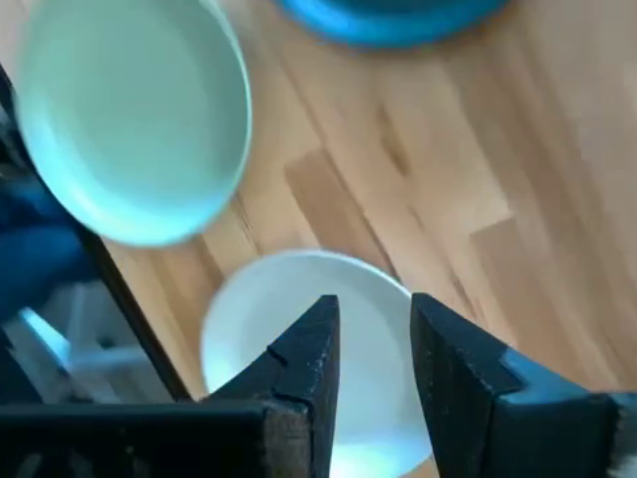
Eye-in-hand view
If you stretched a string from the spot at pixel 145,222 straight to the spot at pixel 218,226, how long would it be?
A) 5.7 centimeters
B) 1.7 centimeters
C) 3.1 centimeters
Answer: A)
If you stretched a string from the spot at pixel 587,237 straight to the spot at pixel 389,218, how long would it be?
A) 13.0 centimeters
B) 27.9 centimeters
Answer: A)
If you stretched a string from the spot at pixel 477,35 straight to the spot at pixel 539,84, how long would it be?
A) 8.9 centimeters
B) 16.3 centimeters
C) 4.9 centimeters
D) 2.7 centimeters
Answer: C)
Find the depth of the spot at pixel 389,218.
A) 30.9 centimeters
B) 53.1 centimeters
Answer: A)
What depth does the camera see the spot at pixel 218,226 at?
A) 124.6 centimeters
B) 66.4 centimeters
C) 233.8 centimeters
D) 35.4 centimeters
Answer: D)
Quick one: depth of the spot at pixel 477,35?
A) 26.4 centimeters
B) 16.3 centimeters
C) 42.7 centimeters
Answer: A)
